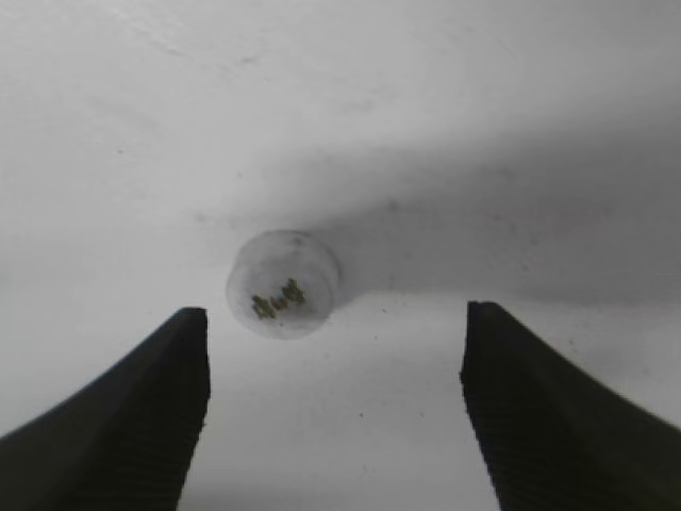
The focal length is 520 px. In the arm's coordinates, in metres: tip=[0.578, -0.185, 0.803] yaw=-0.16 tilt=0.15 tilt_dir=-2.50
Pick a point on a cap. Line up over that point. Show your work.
Cap: pixel (284, 284)
Spot straight below the gripper: (347, 267)
Offset right in the image ≈ -0.018 m
Offset up in the image ≈ -0.006 m
Image right, in the arm's axes = (cos(yaw), sin(yaw)) = (cos(-0.16), sin(-0.16)) = (0.987, -0.159)
Image up, in the arm's axes = (-sin(yaw), cos(yaw)) = (0.159, 0.987)
Move = offset right * image right + offset up * image up = -0.018 * (0.987, -0.159) + (-0.006) * (0.159, 0.987) = (-0.019, -0.003) m
Goal = tip + move = (0.578, -0.185) + (-0.019, -0.003) = (0.559, -0.188) m
Distance to move = sqrt((-0.019)^2 + (-0.003)^2) = 0.019 m
Lined up before the move (within 0.02 m)? 0.019 < 0.02, so yes
